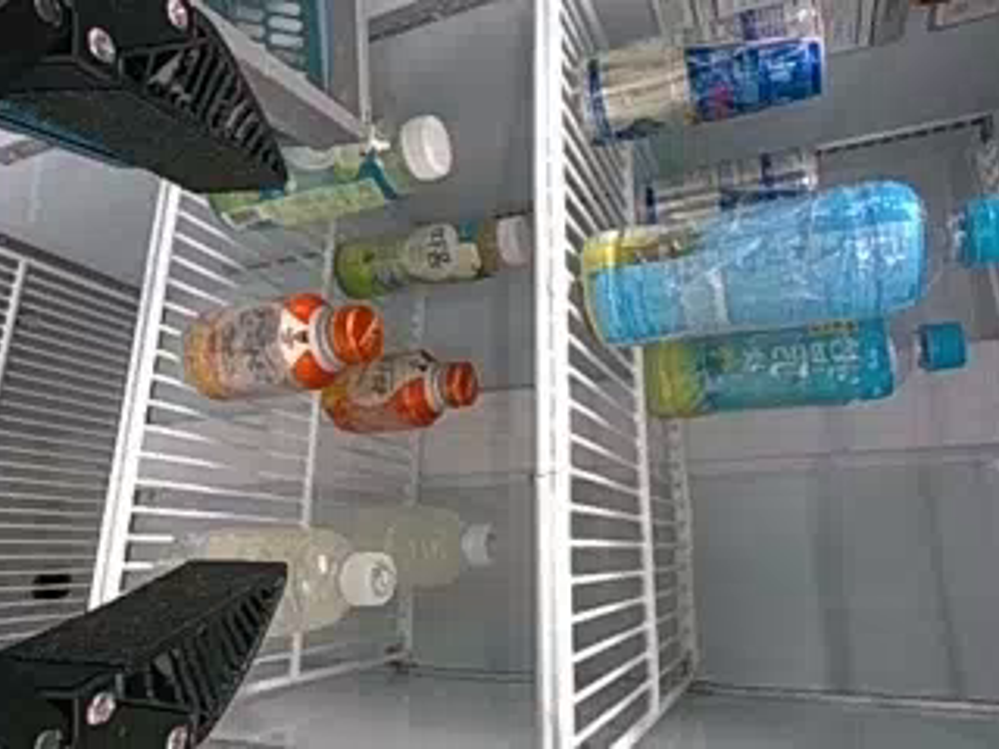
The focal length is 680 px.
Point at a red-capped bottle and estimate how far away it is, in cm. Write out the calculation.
Position in the image: (391, 397)
Edge pixels: (322, 399), (474, 385)
Size in the image = √((474 − 322)² + (399 − 385)²) = 153 px
Real size ≈ 13.5 cm
Distance from the camera = focal length × real size / size in the image = 680 × 13.5 / 153 = 60.0 cm
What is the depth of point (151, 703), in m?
0.11
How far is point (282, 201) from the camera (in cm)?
47.9
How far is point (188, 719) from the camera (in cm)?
12.2
